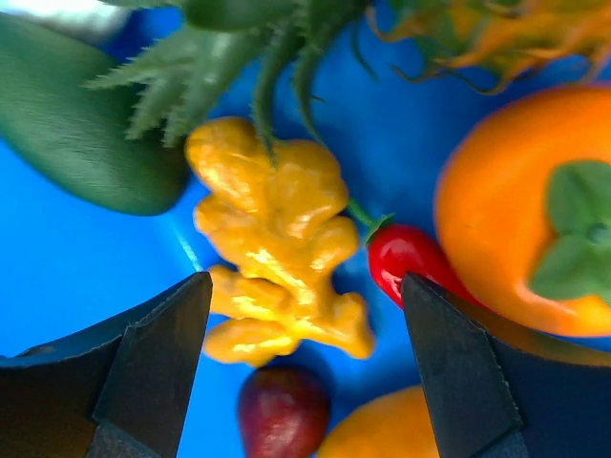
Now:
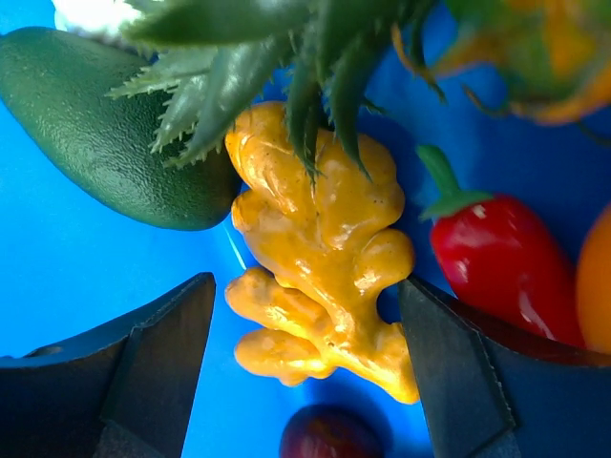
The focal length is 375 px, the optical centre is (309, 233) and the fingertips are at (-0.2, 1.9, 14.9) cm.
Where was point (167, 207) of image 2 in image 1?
[124, 190]
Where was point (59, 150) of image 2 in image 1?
[15, 129]
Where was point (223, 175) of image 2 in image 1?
[178, 164]
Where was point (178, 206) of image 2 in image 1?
[135, 189]
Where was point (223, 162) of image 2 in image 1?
[180, 156]
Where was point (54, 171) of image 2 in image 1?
[9, 153]
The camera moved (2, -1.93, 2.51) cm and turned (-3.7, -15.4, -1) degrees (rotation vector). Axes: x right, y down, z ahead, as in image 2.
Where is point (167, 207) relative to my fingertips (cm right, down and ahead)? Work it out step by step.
In image 1: (124, 190)
Lens distortion: small
Corrected for the turn = (124, 190) rotated by (3.7, 15.4, 1) degrees = (237, 168)
Parallax in x = 237 − 167 = 70 px
Pixels from centre = 237 − 309 = -72 px
Depth = (focal length × move right − pixels from centre × move ahead) / parallax = (375 × 2 − (-72) × 2.51) / 70 = (750 − (-180.72)) / 70 = 930.72 / 70 = 13.3 cm
Right of the camera = (x − centre x) × depth / focal length = (167 − 309) × 13.3 / 375 = -5.0 cm
Down from the camera = (y − centre y) × depth / focal length = (207 − 233) × 13.3 / 375 = -0.9 cm
Offset = (right, down, depth) − fingertips = (-5.0, -0.9, 13.3) − (-0.2, 1.9, 14.9) = (-4.8, -2.8, -1.6) cm
If I closed now, would that point be between the fingertips? no
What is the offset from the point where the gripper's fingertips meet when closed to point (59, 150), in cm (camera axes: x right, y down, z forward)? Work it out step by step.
In image 1: (15, 129)
Lens distortion: small
Corrected for the turn = (15, 129) rotated by (3.7, 15.4, 1) degrees = (150, 116)
Parallax in x = 150 − 59 = 91 px
Pixels from centre = 150 − 309 = -159 px
Depth = (focal length × move right − pixels from centre × move ahead) / parallax = (375 × 2 − (-159) × 2.51) / 91 = (750 − (-399.09)) / 91 = 1149.09 / 91 = 12.6 cm
Right of the camera = (x − centre x) × depth / focal length = (59 − 309) × 12.6 / 375 = -8.4 cm
Down from the camera = (y − centre y) × depth / focal length = (150 − 233) × 12.6 / 375 = -2.8 cm
Offset = (right, down, depth) − fingertips = (-8.4, -2.8, 12.6) − (-0.2, 1.9, 14.9) = (-8.2, -4.7, -2.3) cm
If I closed now, would that point be between the fingertips? no
